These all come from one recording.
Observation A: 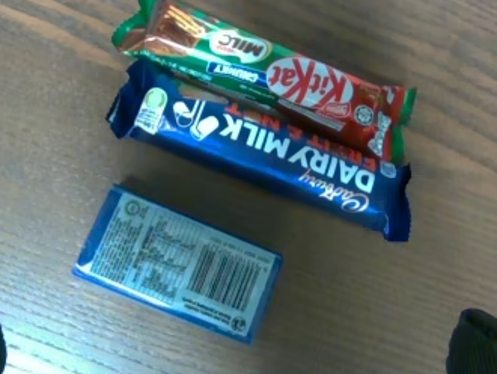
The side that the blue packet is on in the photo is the left.
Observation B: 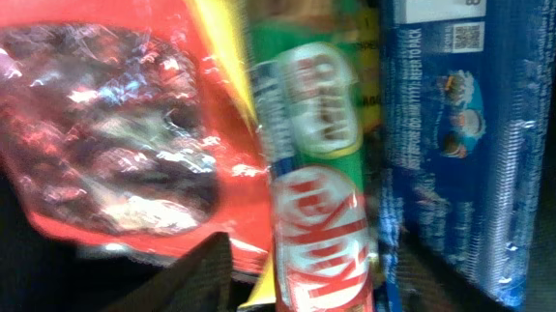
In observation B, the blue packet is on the right.
